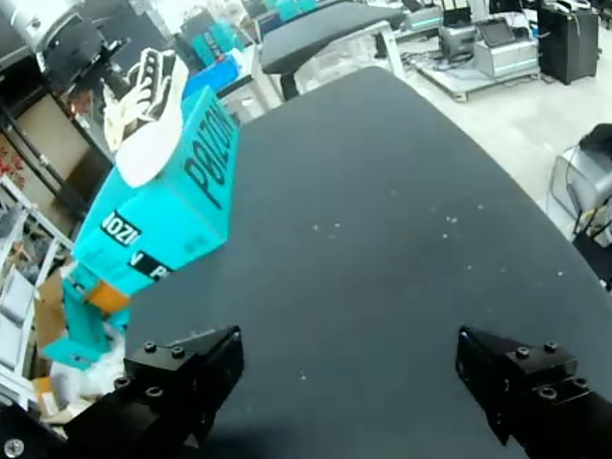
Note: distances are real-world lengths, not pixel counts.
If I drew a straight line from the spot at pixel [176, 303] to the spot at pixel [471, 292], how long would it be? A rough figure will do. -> 42 cm
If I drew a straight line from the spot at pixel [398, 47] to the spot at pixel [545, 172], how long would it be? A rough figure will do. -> 221 cm
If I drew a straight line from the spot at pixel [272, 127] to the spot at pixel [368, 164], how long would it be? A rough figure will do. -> 32 cm
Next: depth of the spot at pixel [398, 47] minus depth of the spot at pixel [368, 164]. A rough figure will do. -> 208 cm
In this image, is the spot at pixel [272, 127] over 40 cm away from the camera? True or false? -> true
